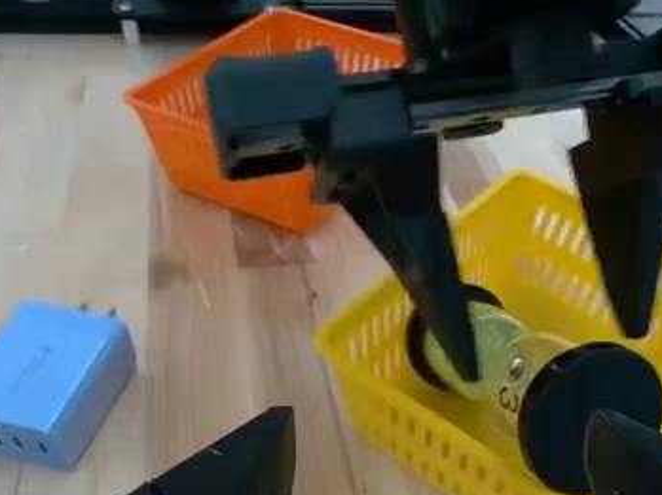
Suppose something hits the light-blue charger block near (38,382) on the side next to the yellow-green sand hourglass. Does the light-blue charger block near (38,382) move left or right in the image?
left
Which side edge of the frame is the light-blue charger block near (38,382) farthest from: right or left?
right
If this photo were rotated 360 degrees, which side would the yellow-green sand hourglass be on, right or left?
right
